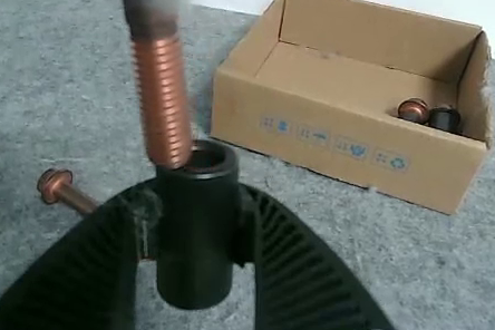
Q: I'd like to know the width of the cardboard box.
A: About 6.1 inches across.
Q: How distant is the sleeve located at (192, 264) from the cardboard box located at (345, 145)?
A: roughly 7.5 inches
